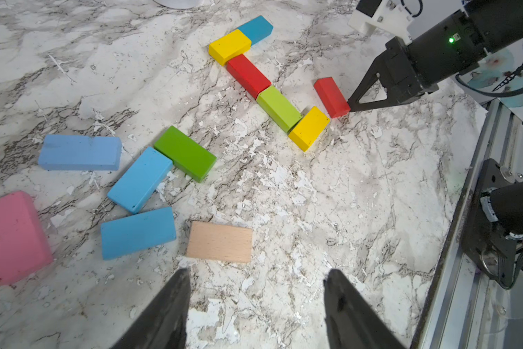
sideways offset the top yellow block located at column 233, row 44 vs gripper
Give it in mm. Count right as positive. -32
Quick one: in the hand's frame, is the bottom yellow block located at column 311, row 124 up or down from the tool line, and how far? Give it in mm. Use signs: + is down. 28
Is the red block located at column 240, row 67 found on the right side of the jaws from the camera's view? No
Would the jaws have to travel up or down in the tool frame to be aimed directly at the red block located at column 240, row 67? up
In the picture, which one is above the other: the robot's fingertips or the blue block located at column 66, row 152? The blue block located at column 66, row 152
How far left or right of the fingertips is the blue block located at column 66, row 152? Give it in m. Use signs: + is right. -0.173
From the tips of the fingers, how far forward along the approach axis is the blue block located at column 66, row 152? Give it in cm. 12.4
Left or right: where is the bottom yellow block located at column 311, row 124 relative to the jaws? right
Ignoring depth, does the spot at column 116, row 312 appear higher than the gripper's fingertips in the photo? No
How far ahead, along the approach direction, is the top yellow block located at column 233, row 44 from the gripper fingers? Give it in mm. 298
